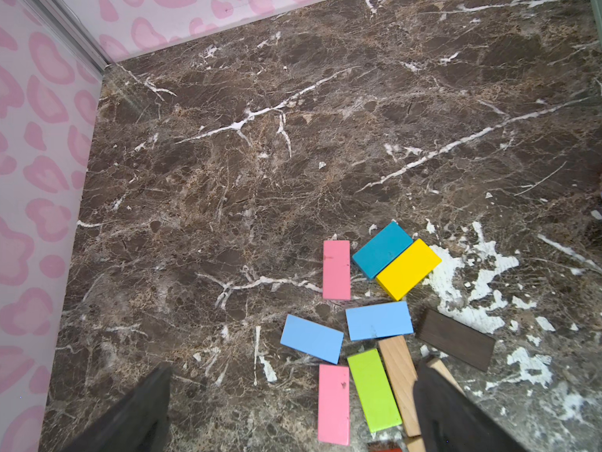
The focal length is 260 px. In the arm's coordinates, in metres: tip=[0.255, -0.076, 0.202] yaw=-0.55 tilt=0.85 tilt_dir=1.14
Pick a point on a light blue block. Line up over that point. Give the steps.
Light blue block: pixel (382, 320)
Spot straight below the gripper: (317, 356)
Error right in the image ≈ 0.066 m
Error up in the image ≈ 0.031 m
Image right, in the arm's axes = (cos(yaw), sin(yaw)) = (cos(-0.55), sin(-0.55)) = (0.853, -0.523)
Image up, in the arm's axes = (-sin(yaw), cos(yaw)) = (0.523, 0.853)
Move = error right × image right + error up × image up = 0.066 × (0.853, -0.523) + 0.031 × (0.523, 0.853) = (0.073, -0.008) m
Goal = tip + move = (0.255, -0.076) + (0.073, -0.008) = (0.328, -0.084) m
Distance to move = √(0.073² + (-0.008)²) = 0.073 m
Lined up before moving (within 0.02 m)? 0.073 ≥ 0.02, so no
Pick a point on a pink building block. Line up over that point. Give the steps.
Pink building block: pixel (335, 247)
Spot straight below the gripper: (317, 356)
Error right in the image ≈ 0.025 m
Error up in the image ≈ 0.103 m
Image right, in the arm's axes = (cos(yaw), sin(yaw)) = (cos(-0.55), sin(-0.55)) = (0.853, -0.523)
Image up, in the arm's axes = (-sin(yaw), cos(yaw)) = (0.523, 0.853)
Move = error right × image right + error up × image up = 0.025 × (0.853, -0.523) + 0.103 × (0.523, 0.853) = (0.075, 0.075) m
Goal = tip + move = (0.255, -0.076) + (0.075, 0.075) = (0.330, -0.001) m
Distance to move = √(0.075² + 0.075²) = 0.106 m
Lined up before moving (within 0.02 m)? 0.106 ≥ 0.02, so no
